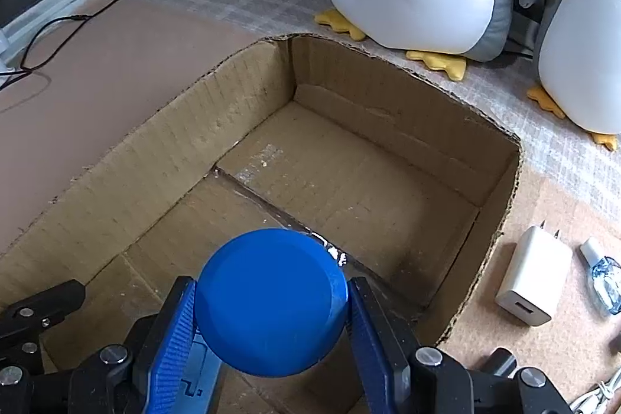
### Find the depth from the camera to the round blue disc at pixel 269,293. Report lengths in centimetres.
10.2 cm.

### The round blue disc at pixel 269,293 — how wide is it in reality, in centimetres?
4.5 cm.

